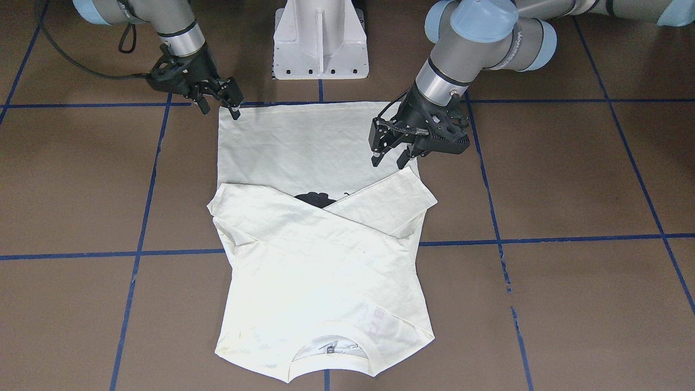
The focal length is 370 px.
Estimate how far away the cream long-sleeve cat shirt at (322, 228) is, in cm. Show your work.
Actual size ≈ 61.3 cm
Endpoints: (318, 102), (327, 353)
Size in pixels = √((327 - 318)² + (353 - 102)²) = 251 px
Distance from the camera = focal length × actual size / size in pixels = 370 × 61.3 / 251 = 90.4 cm
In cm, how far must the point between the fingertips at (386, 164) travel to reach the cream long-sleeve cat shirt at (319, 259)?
25.6
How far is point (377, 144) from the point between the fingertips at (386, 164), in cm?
8.0
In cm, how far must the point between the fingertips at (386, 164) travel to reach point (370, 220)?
18.1
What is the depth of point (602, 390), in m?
0.740
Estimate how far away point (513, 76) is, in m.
1.067
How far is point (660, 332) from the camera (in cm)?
78.9
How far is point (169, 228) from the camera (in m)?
0.839
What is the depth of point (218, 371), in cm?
72.4
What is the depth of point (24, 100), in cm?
96.5
